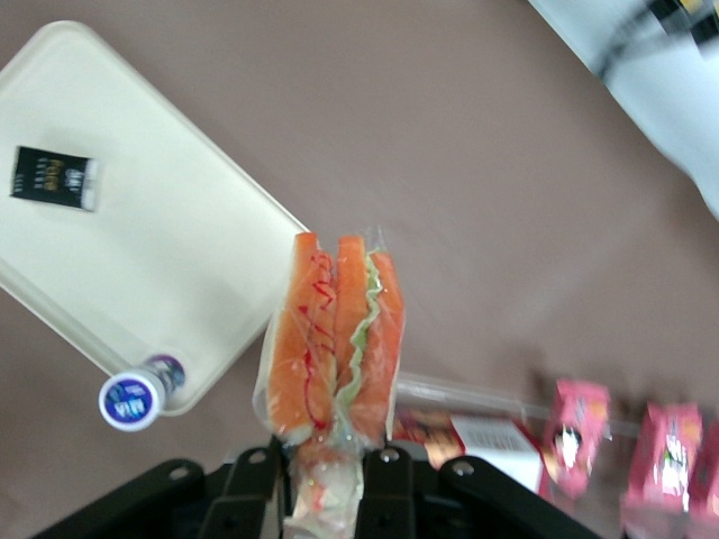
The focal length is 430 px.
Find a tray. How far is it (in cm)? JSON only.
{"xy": [175, 264], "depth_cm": 48.4}
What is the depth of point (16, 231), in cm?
47.1
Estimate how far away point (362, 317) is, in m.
0.152
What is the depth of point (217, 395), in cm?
49.7
